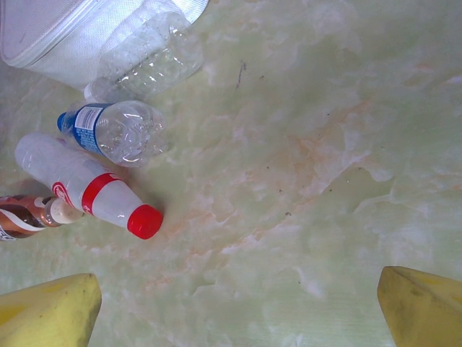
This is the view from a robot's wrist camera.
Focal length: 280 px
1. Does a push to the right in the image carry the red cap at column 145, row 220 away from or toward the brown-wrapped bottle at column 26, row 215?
Away from
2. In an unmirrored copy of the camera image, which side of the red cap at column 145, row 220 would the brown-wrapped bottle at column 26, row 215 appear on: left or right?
Left
